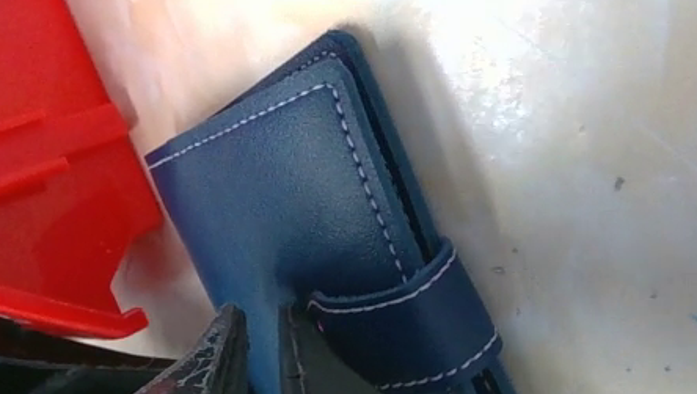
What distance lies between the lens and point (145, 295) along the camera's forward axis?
0.759ft

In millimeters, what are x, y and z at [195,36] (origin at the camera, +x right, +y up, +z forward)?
(-37, 38, 162)

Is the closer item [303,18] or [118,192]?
[303,18]

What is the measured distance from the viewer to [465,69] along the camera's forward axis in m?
0.116

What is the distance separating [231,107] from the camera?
139 mm

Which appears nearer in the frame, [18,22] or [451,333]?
[451,333]

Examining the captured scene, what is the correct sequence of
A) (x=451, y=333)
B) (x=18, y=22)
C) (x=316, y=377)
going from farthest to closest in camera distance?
(x=18, y=22)
(x=451, y=333)
(x=316, y=377)

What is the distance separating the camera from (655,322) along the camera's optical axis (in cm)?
10.9

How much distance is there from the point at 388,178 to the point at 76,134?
0.102 metres

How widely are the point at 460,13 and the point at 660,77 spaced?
32mm

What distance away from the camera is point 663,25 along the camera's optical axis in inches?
3.69

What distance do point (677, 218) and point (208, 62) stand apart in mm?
107

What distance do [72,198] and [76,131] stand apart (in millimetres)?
19

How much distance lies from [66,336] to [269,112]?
114 mm

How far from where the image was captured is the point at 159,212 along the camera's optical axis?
202 mm

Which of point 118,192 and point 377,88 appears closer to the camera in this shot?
point 377,88

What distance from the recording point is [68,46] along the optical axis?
193mm

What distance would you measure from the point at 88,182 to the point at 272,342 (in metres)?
0.074

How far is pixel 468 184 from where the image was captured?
124mm

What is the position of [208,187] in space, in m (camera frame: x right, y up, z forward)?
(-0.032, 0.002, 0.150)

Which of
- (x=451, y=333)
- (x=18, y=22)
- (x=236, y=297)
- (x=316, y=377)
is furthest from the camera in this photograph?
(x=18, y=22)

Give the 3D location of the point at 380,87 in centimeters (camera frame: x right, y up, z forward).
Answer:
(0.6, 2.0, 12.9)

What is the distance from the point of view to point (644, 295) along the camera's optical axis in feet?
0.357
